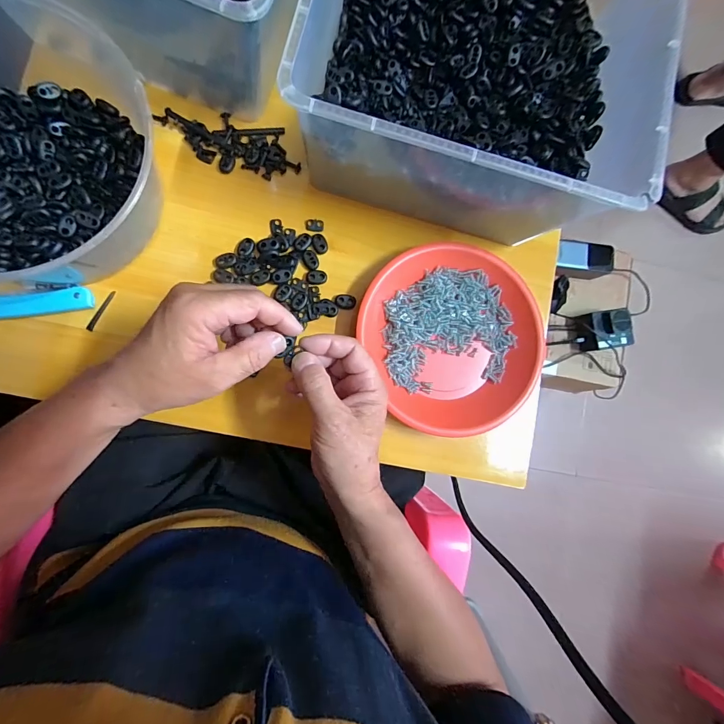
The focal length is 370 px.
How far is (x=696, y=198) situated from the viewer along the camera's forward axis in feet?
3.445

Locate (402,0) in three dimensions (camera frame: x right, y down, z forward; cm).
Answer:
(4.0, -37.2, 38.0)

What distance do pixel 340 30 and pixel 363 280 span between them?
0.815 feet

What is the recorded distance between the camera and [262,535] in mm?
352

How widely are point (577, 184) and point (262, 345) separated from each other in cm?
26.2

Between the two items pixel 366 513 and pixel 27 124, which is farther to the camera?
pixel 27 124

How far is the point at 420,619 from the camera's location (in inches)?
12.42

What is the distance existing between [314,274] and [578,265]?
1.822ft

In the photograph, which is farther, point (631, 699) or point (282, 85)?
point (631, 699)

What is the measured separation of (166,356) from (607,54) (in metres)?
0.503

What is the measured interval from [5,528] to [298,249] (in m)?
0.328

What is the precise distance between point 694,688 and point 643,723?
0.866 feet

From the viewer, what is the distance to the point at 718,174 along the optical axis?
0.980 metres

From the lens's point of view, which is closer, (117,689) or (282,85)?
(117,689)

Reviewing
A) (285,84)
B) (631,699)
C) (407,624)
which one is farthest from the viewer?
(631,699)

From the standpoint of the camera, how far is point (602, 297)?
0.747 m

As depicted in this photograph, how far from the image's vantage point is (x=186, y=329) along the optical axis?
231 mm

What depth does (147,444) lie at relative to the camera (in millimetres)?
389

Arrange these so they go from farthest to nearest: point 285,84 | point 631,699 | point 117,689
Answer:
point 631,699 > point 285,84 > point 117,689

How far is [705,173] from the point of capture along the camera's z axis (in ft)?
3.249

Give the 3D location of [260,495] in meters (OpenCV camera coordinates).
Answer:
(-0.118, 0.154, 0.421)

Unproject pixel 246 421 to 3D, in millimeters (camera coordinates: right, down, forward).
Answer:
(-117, 60, 366)

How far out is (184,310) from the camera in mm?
230
